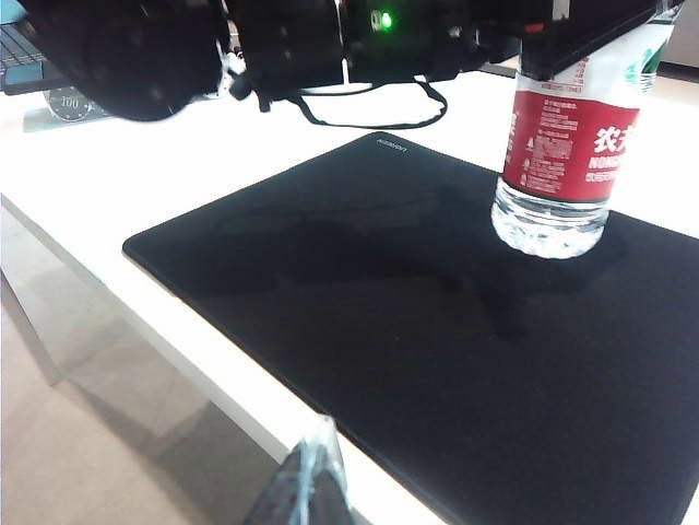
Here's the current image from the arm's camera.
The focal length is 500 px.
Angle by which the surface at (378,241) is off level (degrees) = 1
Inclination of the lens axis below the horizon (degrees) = 37
